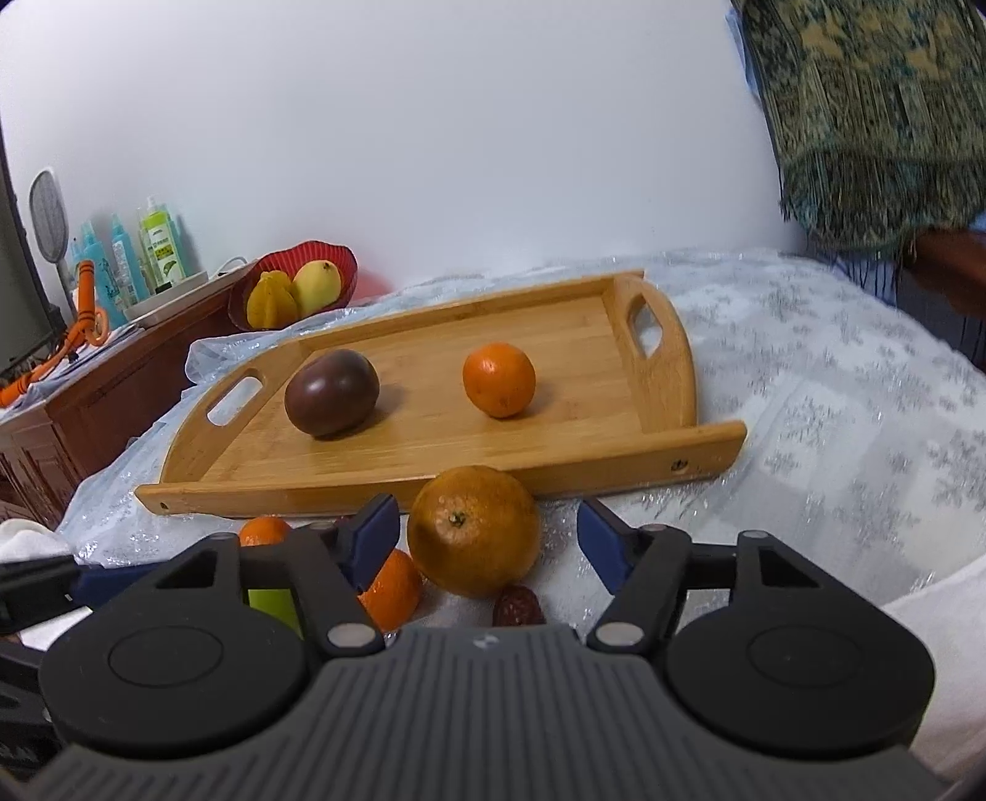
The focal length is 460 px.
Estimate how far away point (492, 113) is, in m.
0.63
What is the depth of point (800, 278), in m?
0.39
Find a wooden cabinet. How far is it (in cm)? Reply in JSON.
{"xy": [93, 393], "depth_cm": 41.5}
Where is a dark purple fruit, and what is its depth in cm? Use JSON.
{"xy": [332, 390], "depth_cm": 27.5}
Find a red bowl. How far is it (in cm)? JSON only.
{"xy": [296, 289], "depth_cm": 60.9}
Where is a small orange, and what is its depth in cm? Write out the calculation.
Pixel: (499, 380)
Opposite edges: (485, 345), (514, 417)
Apparent size = √((514 − 485)² + (417 − 345)²) = 78 px
Real size ≈ 4.3 cm
Depth = focal length × real size / apparent size = 460 × 4.3 / 78 = 25.4 cm
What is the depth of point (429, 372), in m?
0.35
